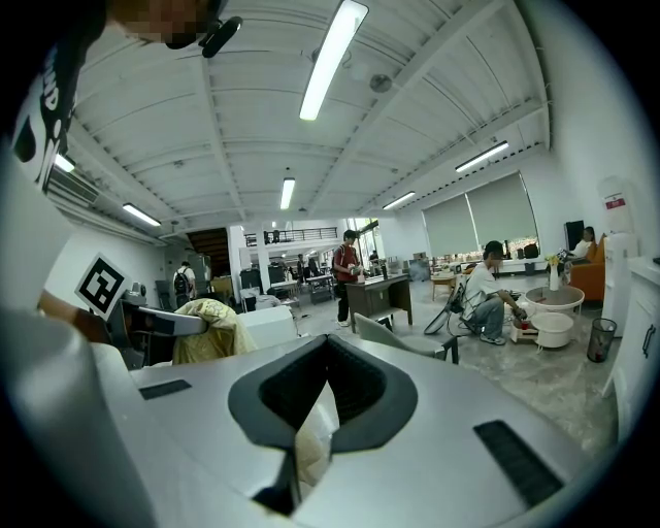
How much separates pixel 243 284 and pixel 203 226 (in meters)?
1.968

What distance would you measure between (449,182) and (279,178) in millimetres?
4399

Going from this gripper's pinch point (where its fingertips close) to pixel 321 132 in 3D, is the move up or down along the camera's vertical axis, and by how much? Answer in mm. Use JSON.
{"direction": "up", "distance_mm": 1866}

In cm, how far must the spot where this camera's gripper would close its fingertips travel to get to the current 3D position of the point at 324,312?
339.9

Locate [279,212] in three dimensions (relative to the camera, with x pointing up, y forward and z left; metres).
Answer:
(1.375, 4.129, 1.394)

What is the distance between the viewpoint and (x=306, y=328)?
2.554 metres

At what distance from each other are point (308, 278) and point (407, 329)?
10.048 feet

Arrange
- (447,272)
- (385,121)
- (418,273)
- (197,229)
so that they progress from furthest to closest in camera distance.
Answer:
(418,273), (197,229), (447,272), (385,121)

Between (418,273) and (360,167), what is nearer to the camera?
(360,167)

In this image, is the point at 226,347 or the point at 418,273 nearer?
the point at 226,347

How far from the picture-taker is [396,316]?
2.462 meters

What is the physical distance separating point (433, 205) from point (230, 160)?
5.195 metres

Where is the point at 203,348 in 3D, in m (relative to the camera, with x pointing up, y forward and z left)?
(-0.124, 0.170, 0.181)

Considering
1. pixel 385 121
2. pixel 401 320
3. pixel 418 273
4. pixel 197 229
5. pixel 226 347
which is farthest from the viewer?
pixel 418 273

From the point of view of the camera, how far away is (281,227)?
4757mm

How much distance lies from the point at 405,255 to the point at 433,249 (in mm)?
899

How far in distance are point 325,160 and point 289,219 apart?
2.147 metres

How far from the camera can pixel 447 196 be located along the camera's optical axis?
11.942ft

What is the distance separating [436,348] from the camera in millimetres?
507

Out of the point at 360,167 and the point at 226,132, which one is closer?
the point at 226,132

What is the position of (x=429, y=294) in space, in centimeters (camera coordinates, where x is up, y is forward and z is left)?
(-73.5, 313.2, -225.7)

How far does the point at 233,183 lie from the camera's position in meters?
2.412

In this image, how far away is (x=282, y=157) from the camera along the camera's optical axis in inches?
85.93

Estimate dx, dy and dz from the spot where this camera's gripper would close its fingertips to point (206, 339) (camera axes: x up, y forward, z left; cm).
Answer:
(-6.0, 7.0, 17.2)

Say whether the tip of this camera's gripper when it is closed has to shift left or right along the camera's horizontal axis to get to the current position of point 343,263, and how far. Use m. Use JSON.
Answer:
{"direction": "right", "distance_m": 0.221}

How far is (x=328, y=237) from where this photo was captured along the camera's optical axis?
16.576ft

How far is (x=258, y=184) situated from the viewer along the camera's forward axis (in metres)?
2.774
